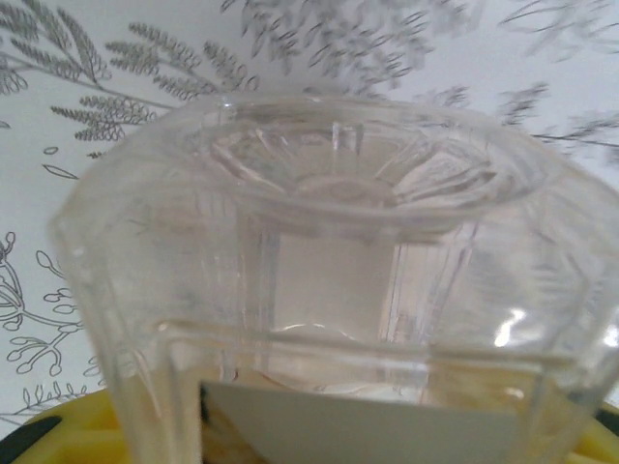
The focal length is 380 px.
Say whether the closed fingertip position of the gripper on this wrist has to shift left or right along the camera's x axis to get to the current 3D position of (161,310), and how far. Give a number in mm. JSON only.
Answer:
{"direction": "left", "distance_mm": 50}

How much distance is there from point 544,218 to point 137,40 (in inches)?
5.52

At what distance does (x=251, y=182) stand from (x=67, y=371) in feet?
0.298

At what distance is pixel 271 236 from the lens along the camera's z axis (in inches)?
4.67

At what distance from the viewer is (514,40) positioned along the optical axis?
10.9cm

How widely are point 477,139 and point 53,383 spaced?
163mm

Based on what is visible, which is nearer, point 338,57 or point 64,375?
point 338,57

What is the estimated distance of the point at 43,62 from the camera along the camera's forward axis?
96 mm

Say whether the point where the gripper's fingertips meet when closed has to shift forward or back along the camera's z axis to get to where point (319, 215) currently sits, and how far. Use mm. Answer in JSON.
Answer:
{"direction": "forward", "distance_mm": 26}

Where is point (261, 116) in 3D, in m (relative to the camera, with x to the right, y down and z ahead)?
(-0.015, -0.033, 0.108)

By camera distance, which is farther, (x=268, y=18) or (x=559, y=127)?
(x=559, y=127)

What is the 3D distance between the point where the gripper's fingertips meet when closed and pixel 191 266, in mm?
53

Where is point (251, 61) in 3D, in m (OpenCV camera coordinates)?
(-0.017, -0.047, 0.102)

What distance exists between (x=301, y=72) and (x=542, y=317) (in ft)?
0.431

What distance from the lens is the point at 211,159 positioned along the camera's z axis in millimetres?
110

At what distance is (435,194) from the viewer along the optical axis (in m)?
0.124

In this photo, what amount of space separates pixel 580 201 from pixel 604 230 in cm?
1.8

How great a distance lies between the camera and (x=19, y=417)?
13.0 centimetres

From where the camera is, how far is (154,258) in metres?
0.117

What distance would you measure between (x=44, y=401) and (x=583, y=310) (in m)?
0.206

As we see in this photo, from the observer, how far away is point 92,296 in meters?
0.118

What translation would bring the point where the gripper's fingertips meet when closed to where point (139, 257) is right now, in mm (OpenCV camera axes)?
(-55, -27, 23)

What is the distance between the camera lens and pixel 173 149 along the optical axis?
10.7 cm

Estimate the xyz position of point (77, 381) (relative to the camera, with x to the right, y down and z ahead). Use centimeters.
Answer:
(-8.1, 5.1, 12.8)

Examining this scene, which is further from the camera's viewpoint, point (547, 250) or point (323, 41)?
point (547, 250)
